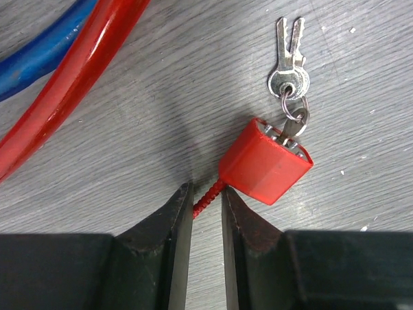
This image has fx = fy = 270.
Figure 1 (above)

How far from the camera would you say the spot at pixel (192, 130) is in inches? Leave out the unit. 5.1
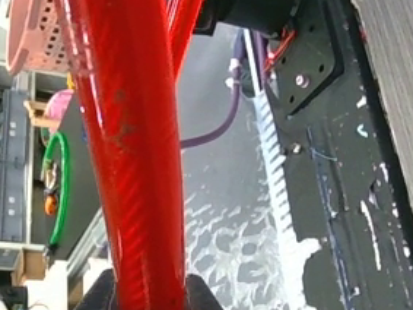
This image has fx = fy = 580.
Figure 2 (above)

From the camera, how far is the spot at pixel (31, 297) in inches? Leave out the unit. 39.8
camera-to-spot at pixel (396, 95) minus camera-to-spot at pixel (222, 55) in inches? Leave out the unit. -9.6
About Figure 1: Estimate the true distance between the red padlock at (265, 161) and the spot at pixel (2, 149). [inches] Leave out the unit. 4.4
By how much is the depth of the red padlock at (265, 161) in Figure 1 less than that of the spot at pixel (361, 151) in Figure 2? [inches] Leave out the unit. 11.5
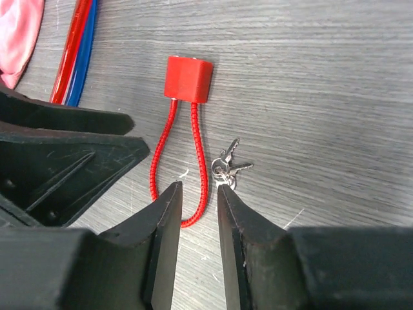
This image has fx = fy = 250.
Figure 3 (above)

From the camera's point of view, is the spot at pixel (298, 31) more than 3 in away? Yes.
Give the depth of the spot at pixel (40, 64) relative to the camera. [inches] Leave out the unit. 13.4
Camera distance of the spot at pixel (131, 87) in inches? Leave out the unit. 9.6
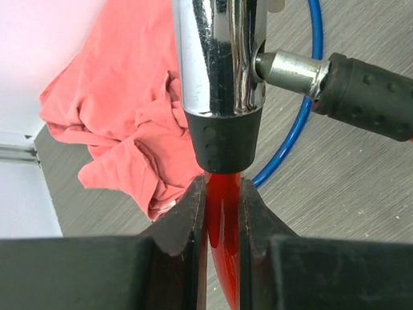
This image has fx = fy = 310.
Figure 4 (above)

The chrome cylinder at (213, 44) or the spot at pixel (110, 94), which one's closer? chrome cylinder at (213, 44)
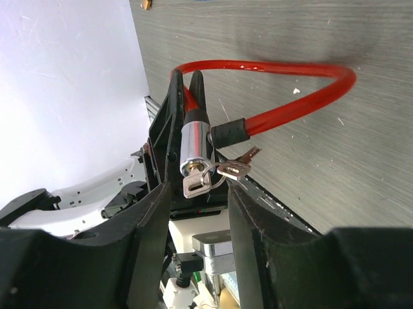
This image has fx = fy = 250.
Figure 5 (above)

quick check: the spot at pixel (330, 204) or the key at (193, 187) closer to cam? key at (193, 187)
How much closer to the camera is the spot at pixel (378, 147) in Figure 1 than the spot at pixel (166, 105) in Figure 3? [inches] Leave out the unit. 3.2
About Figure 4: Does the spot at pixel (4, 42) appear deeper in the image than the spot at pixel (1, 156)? No.
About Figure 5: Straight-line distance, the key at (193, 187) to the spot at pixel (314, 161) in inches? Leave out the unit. 8.5
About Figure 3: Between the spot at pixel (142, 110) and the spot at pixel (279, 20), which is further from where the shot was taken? spot at pixel (142, 110)
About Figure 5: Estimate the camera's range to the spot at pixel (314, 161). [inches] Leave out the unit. 12.6
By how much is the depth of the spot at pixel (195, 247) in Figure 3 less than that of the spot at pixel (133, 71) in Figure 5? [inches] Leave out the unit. 23.8
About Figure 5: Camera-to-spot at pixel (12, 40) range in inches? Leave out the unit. 24.9
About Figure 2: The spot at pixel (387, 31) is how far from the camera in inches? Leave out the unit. 16.0
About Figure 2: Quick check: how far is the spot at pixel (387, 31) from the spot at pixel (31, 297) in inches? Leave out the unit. 32.4
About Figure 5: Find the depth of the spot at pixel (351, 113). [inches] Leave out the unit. 9.9
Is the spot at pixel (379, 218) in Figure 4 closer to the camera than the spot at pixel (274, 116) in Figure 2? Yes.
